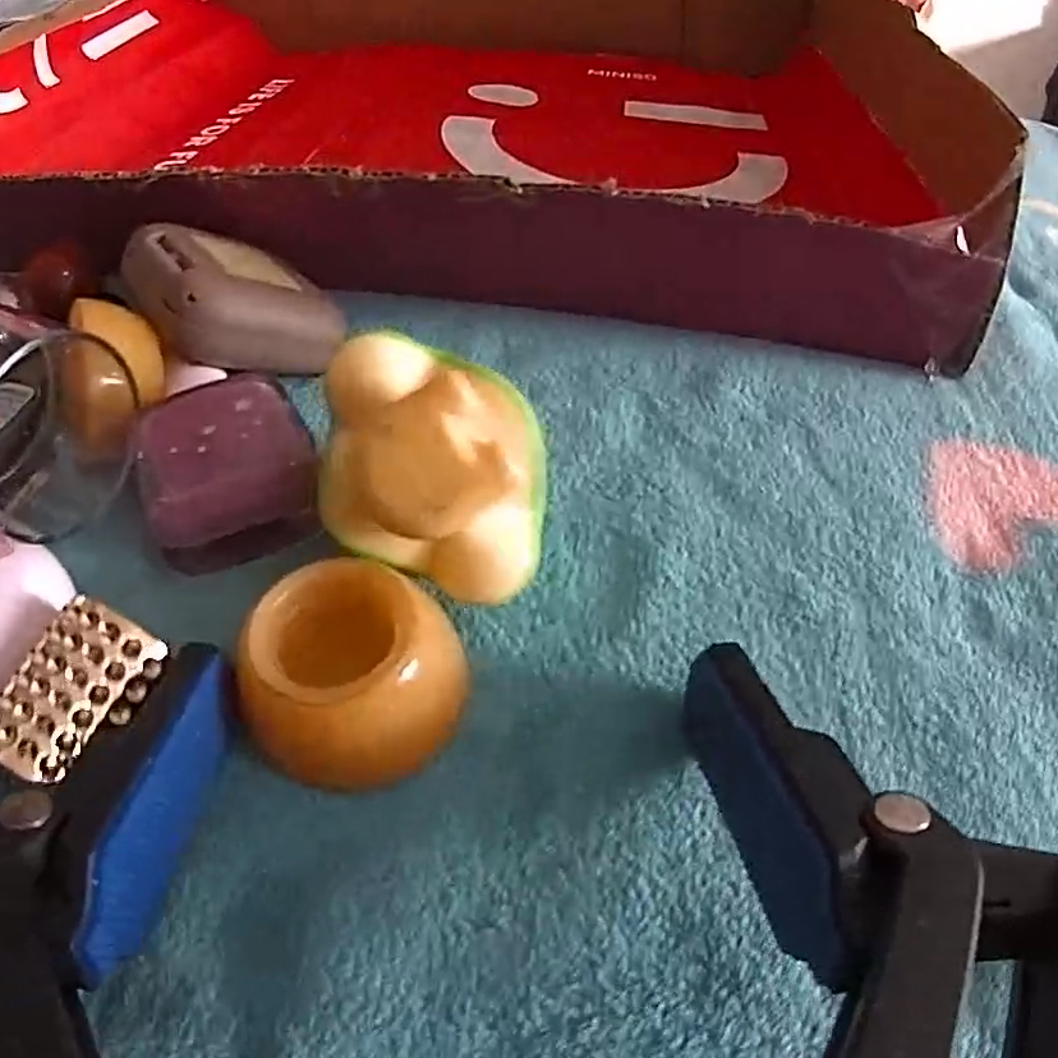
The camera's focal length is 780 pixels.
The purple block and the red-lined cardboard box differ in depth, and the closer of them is the purple block.
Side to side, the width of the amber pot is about 36 millimetres.
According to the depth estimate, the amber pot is 107 millimetres from the camera.
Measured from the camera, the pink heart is 150 millimetres away.
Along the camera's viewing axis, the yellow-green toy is 116 millimetres out.
